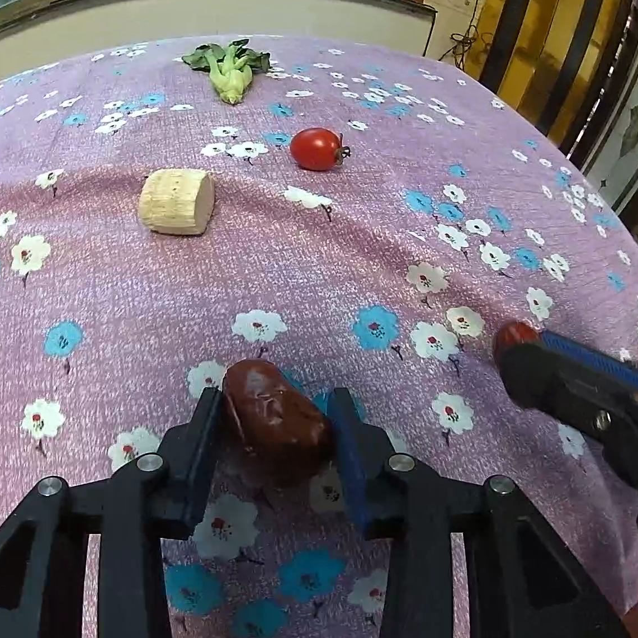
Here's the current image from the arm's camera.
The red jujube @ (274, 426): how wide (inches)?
roughly 1.0in
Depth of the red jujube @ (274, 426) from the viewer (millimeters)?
roughly 99mm
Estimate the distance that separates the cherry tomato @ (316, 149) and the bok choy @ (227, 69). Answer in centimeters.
roughly 17.4cm
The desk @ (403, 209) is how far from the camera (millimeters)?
roughly 201mm
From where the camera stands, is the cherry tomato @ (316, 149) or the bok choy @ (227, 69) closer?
the cherry tomato
